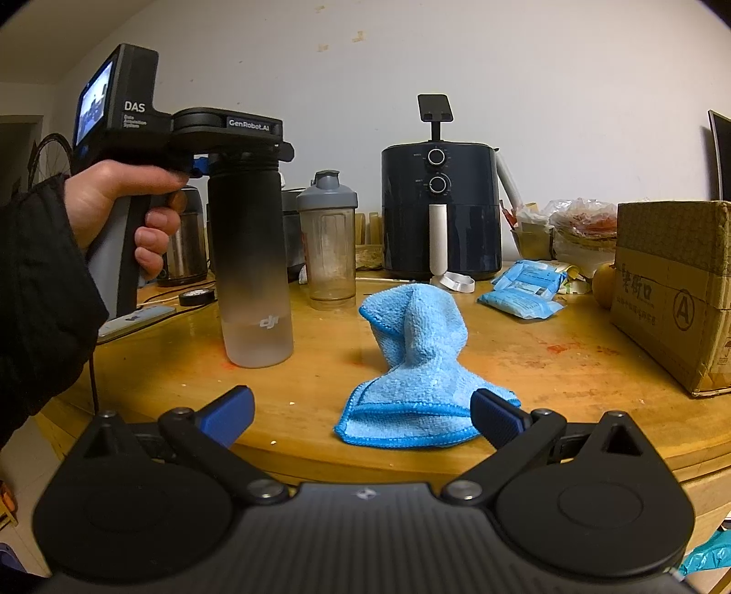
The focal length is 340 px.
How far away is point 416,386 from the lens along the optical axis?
19.2 cm

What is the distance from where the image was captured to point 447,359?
0.20m

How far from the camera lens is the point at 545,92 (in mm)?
834

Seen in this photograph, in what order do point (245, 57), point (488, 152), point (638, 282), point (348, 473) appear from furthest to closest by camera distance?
point (245, 57), point (488, 152), point (638, 282), point (348, 473)

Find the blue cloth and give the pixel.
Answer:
(410,366)

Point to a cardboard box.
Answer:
(675, 292)

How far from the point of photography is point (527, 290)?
509 mm

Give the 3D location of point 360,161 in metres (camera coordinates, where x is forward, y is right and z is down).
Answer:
(1.067, -0.012, -0.487)

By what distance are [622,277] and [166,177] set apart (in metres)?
0.50

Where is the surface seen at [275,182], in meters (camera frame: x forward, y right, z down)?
(0.292, -0.081, -0.115)

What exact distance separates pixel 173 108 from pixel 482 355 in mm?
1620

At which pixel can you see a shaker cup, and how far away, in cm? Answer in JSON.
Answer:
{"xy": [327, 242], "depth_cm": 48.7}

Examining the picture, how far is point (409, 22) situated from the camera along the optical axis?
87.2 cm

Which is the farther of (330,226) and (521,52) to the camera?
(521,52)

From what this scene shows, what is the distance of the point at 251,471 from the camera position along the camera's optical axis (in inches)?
2.46

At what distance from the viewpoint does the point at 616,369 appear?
257mm

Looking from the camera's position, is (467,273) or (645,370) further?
(467,273)

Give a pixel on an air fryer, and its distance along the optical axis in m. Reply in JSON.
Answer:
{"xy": [441, 210], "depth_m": 0.585}

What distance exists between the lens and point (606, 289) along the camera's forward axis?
43.4 centimetres

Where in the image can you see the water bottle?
[251,256]

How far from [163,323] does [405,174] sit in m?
0.53

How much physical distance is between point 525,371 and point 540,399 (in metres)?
0.05

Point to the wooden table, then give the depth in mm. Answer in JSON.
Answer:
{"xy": [548, 366], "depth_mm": 285}
